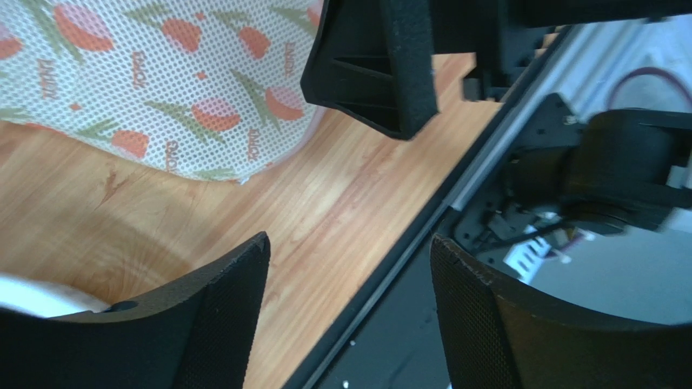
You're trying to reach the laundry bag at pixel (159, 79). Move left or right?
left
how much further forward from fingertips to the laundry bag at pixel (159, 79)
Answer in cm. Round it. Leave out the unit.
12
